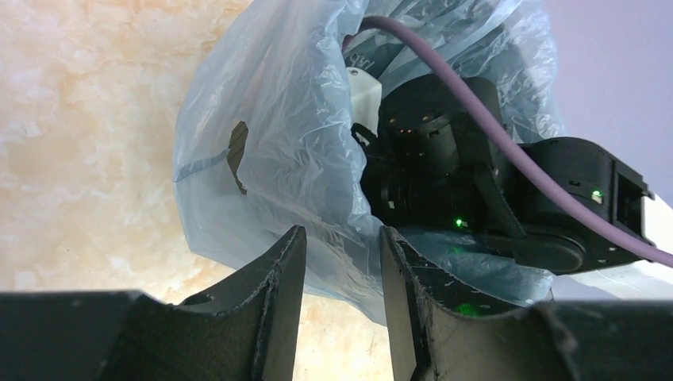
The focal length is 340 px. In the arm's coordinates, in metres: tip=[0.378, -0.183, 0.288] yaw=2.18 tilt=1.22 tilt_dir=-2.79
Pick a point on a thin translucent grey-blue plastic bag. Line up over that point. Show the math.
Thin translucent grey-blue plastic bag: at (302, 182)
Going straight down, the gripper lands at: (193, 264)
Error right in the picture ~ -0.016 m (measured parallel to the ground, though from here the point appears right of the landing spot)
Error up in the picture ~ 0.022 m
Picture right, in the arm's axes = (cos(yaw), sin(yaw)) = (cos(2.18), sin(2.18)) = (-0.572, 0.820)
Picture up, in the arm's axes = (-sin(yaw), cos(yaw)) = (-0.820, -0.572)
Move = error right * picture right + error up * picture up = -0.016 * (-0.572, 0.820) + 0.022 * (-0.820, -0.572) = (-0.009, -0.026) m
New position = tip + move = (0.378, -0.183) + (-0.009, -0.026) = (0.369, -0.209) m
Length of the move = sqrt((-0.009)**2 + (-0.026)**2) = 0.028 m
Lined up to begin with (within 0.02 m)? 0.028 >= 0.02, so no
